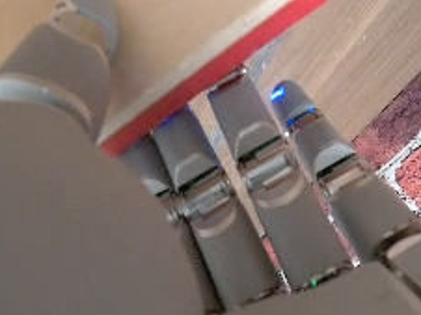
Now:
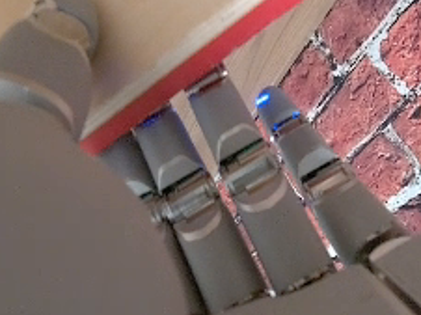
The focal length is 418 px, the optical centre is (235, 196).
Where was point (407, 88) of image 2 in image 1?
[416, 206]
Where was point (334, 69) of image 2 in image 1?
hidden
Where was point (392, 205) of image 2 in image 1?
hidden
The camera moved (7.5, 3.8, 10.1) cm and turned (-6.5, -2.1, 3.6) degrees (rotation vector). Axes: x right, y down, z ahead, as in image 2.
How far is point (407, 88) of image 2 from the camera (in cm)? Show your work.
Same point in image 1: (416, 206)
Lens distortion: small, but non-square pixels can throw off triangulation
Depth ≈ 42.9 cm
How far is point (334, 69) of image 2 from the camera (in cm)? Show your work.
Same point in image 1: hidden, so can't triangulate
Depth ≈ 47.9 cm
